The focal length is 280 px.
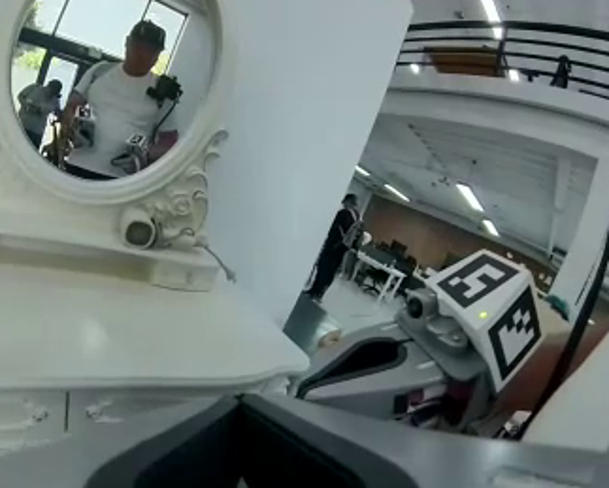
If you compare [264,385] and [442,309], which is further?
[264,385]

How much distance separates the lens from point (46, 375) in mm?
251

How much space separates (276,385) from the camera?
61.1 cm

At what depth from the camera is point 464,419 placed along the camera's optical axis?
191 millimetres

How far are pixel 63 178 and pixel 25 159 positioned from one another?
0.09 meters

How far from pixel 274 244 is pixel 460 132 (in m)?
2.92

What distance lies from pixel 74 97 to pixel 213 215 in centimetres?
48.7

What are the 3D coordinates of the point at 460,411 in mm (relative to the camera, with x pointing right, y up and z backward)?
(124, -122, -194)

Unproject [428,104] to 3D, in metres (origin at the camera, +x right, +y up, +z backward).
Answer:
(1.319, 1.415, -2.828)

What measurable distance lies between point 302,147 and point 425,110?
99.54 inches

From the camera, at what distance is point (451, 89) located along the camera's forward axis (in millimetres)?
2591

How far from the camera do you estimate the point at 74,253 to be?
523 mm

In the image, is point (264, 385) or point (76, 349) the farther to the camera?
point (264, 385)

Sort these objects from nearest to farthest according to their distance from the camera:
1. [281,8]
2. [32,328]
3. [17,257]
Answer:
1. [32,328]
2. [17,257]
3. [281,8]

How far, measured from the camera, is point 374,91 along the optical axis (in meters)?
1.07

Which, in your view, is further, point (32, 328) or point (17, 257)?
point (17, 257)

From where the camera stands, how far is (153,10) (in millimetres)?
501

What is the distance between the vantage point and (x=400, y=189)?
5302mm

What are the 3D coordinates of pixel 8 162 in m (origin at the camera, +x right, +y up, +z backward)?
(-0.595, 0.188, -0.381)

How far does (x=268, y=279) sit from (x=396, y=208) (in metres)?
5.41

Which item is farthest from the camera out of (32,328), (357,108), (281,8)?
(357,108)

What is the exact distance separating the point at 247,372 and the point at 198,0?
85.3 centimetres

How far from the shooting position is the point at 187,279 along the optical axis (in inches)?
25.92
